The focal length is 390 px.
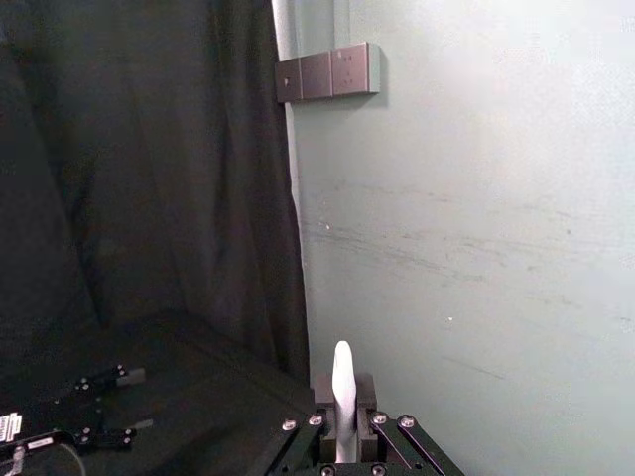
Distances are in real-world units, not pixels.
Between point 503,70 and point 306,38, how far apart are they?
436 millimetres

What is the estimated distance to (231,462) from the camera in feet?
1.696

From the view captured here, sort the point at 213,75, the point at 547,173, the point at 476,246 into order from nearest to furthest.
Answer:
the point at 547,173
the point at 476,246
the point at 213,75

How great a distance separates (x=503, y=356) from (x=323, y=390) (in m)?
0.686

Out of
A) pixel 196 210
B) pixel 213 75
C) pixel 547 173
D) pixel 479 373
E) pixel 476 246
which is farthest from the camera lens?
pixel 196 210

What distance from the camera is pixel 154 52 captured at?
0.800 metres

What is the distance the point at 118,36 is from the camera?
30.01 inches

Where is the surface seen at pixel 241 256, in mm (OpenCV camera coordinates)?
(-191, 45, 991)

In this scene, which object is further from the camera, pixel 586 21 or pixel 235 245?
pixel 235 245

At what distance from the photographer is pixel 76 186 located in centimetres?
78.8

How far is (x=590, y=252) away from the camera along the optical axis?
1.915 ft

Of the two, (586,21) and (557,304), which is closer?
(586,21)

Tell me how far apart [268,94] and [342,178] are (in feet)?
0.862

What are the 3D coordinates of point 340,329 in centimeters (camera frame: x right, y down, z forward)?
(6.1, 23.4, 100.4)

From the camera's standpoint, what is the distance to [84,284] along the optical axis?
84.0cm

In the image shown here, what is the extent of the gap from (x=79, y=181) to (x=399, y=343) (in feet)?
2.502

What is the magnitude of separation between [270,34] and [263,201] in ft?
1.253

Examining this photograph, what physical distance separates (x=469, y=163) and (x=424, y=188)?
10.0 cm

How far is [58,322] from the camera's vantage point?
0.823 m

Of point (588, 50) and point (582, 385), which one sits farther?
point (582, 385)

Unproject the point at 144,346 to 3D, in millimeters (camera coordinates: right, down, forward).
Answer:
(-358, 224, 807)

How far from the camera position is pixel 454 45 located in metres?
0.645

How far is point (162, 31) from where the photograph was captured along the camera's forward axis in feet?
2.616
